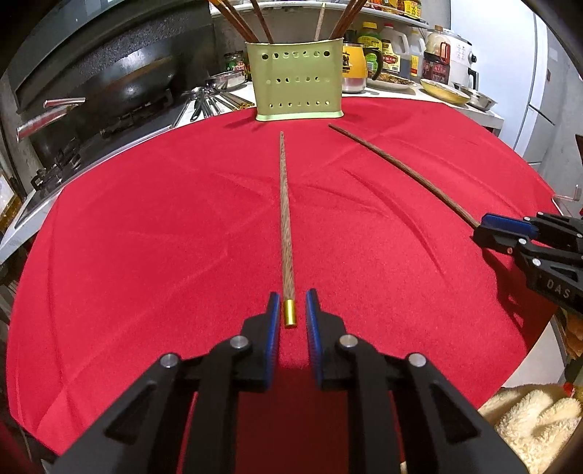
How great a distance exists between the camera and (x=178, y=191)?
214mm

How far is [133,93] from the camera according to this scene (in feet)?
1.093

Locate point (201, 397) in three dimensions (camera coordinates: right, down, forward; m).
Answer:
(-0.026, 0.043, 0.050)

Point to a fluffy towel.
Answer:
[528,423]

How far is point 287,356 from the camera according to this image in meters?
0.114

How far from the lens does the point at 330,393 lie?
0.324 ft

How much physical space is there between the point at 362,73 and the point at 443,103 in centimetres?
26.5

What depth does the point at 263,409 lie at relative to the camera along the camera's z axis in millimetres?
95

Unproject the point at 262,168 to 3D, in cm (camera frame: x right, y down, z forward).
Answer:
(-3.0, -8.1, 22.5)

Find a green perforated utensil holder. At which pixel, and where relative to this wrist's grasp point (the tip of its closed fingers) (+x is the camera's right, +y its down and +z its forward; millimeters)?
(299, 85), offset (12, -269, 138)

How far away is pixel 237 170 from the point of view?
0.227 metres

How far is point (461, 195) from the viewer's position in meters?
0.185

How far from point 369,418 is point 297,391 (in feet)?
0.224

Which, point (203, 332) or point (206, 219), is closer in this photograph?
point (203, 332)

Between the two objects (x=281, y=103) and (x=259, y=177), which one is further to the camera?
(x=281, y=103)

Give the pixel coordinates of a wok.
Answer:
(120, 78)

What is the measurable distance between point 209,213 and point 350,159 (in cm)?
15.7

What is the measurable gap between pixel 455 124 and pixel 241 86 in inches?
23.74

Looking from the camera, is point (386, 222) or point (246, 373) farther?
point (386, 222)

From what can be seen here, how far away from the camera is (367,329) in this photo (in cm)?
11.9
